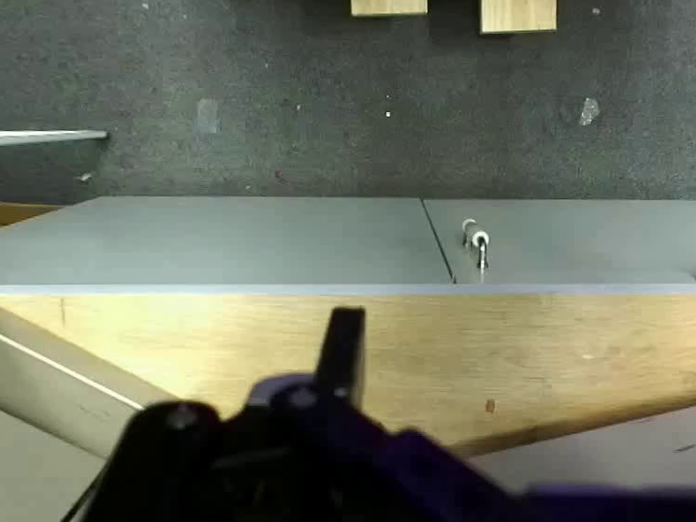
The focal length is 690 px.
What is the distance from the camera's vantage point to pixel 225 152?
5.510 ft

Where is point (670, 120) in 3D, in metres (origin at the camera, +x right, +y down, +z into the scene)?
(0.767, -0.336, 1.585)

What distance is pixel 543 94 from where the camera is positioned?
62.89 inches

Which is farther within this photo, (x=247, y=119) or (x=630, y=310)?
(x=247, y=119)

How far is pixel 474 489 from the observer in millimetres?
90

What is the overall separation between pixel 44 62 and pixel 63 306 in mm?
1277

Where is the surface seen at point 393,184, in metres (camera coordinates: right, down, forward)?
(0.111, -0.184, 1.660)

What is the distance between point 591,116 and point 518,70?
8.10 inches

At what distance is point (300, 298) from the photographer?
0.578 metres

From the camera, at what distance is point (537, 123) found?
1.609m

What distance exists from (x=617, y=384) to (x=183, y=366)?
375 millimetres

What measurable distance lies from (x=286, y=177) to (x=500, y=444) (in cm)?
118.0

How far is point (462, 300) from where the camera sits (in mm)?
569

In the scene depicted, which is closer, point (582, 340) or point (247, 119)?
point (582, 340)

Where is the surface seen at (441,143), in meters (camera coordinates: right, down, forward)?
(0.224, -0.281, 1.634)

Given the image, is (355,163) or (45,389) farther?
(355,163)

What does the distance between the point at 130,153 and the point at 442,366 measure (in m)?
1.314

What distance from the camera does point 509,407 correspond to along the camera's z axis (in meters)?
0.584

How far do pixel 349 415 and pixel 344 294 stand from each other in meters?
0.459

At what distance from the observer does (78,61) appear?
5.481 ft

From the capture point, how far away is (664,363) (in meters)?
0.573
